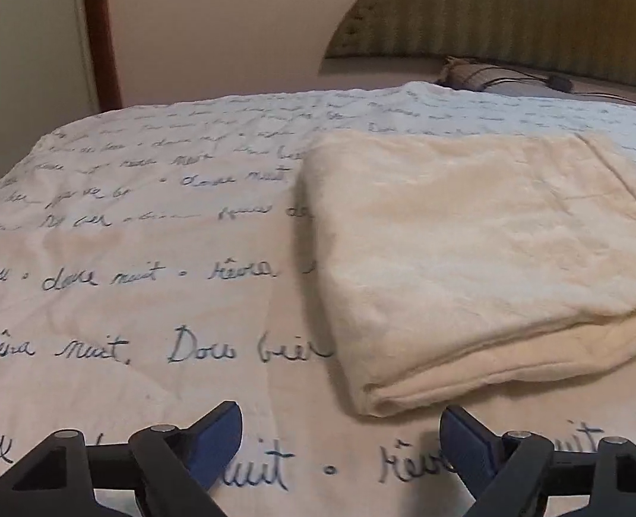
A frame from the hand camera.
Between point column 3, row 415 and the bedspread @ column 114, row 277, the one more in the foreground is point column 3, row 415.
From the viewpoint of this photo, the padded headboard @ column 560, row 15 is 117.4 cm away.
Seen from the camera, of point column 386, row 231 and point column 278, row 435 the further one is point column 386, row 231.
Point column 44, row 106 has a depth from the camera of 102.7 cm.
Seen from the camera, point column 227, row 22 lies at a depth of 128.1 cm.
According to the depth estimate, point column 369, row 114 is 54.3 cm from the camera.
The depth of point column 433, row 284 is 19.4 cm.
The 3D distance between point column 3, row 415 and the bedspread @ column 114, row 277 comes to 11.7 cm.
